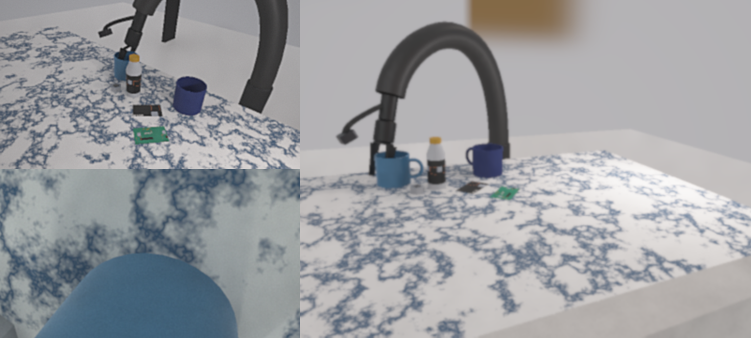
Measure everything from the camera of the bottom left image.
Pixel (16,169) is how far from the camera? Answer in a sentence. I'd estimate 13.2 cm.
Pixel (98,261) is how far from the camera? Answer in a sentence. I'd estimate 14.1 cm.
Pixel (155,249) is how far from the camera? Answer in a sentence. I'd estimate 13.3 cm.
